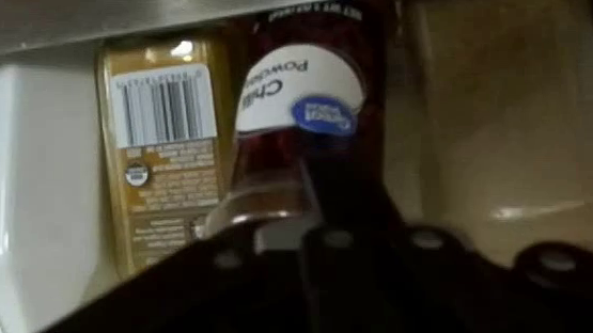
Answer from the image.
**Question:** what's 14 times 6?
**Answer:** 14 times 6 is 84.

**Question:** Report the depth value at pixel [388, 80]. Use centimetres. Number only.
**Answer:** 25.1

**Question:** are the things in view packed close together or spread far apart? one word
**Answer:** Close

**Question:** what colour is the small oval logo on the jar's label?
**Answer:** The oval logo is blue.

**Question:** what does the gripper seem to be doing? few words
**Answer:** grasping or reaching for a spice jar

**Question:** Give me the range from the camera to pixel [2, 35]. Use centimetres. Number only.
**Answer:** 24.8

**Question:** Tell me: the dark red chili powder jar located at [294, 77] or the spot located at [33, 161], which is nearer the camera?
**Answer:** dark red chili powder jar

